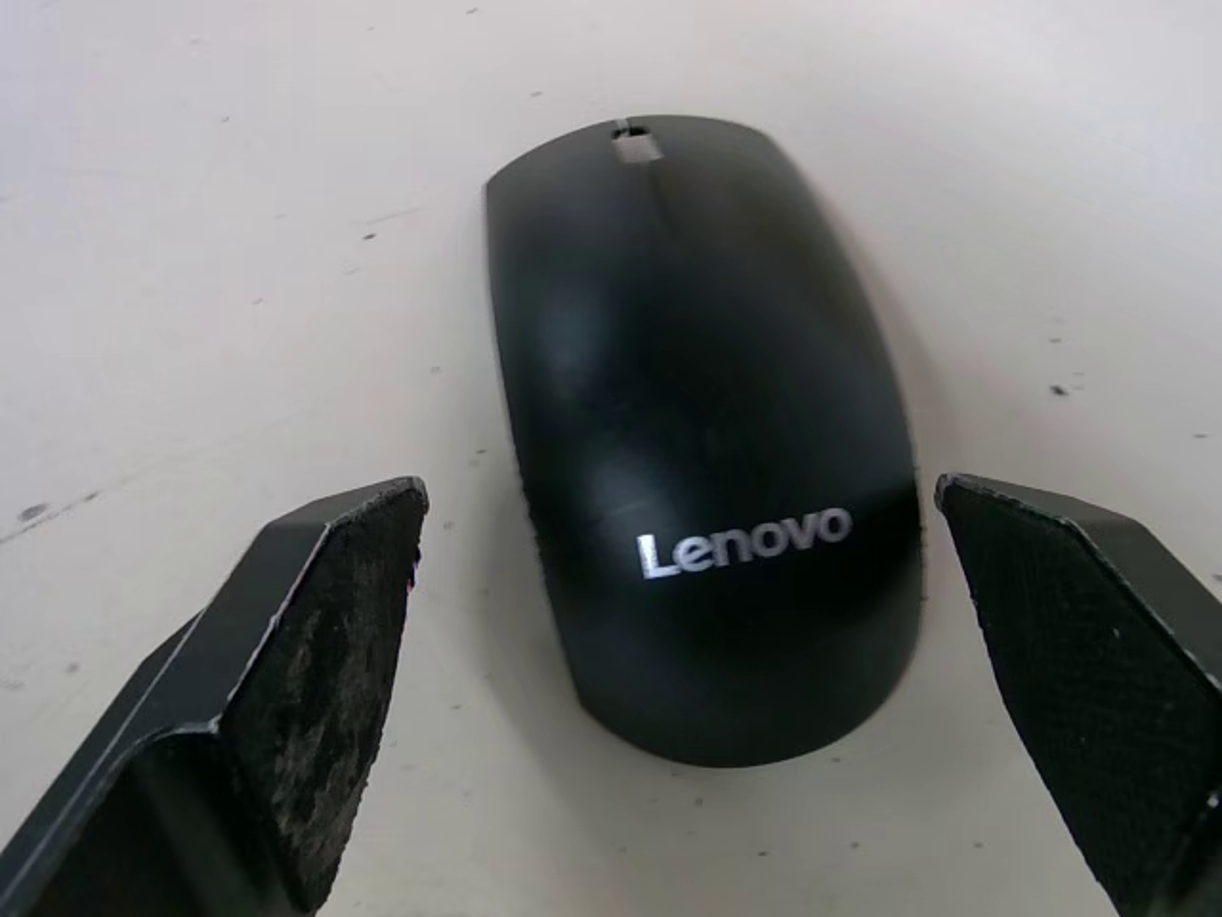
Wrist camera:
What is the maximum extent of the mouse cover in mm?
104
need width of the mouse cover
I need it in mm.
57
Give the depth of the mouse cover relative to the camera. I need it in mm.
97
